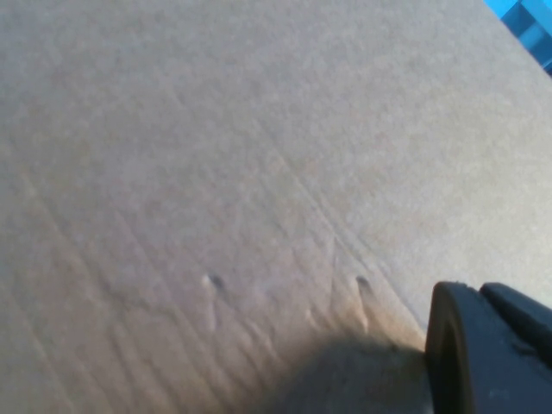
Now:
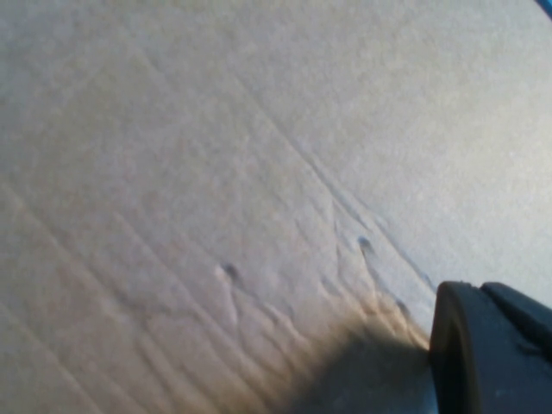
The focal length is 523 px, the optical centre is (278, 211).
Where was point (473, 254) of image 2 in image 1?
out of view
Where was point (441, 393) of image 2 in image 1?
on the gripper
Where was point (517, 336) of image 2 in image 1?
on the gripper
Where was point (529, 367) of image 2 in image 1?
on the gripper
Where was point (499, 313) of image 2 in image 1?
on the gripper
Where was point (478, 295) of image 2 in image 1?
on the gripper
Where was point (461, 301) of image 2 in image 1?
on the gripper
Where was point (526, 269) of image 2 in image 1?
out of view
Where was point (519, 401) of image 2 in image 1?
on the gripper
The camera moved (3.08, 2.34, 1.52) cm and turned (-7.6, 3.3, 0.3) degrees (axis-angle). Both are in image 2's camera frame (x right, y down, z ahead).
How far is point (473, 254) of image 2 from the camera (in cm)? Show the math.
In image 1: out of view, so can't triangulate
Depth ≈ 17.3 cm
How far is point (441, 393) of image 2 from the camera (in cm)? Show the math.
In image 1: it moves with the camera, so can't triangulate
Depth ≈ 11.0 cm
